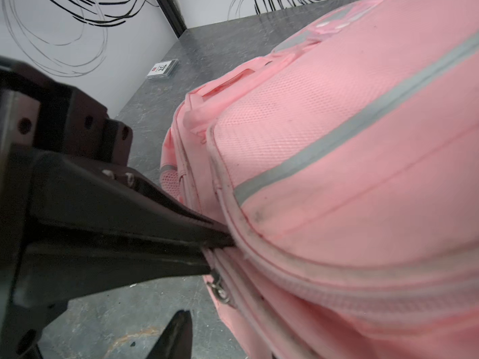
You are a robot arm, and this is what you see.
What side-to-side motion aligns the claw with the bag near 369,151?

Roughly 46 mm right.

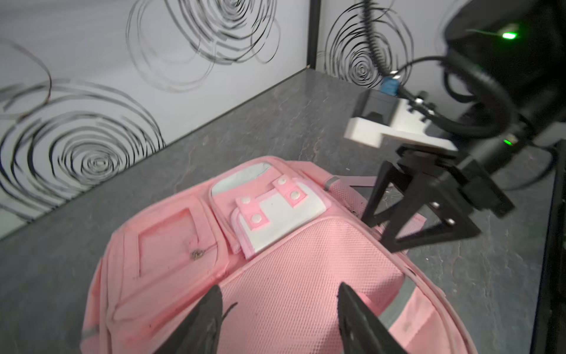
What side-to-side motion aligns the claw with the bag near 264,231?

Roughly 17 mm left.

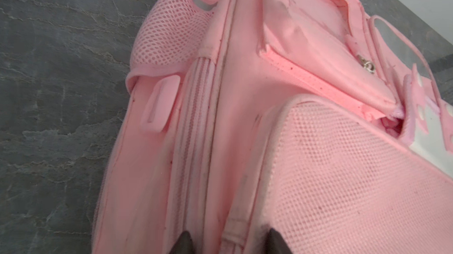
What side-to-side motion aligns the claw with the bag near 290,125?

Roughly 29 mm right.

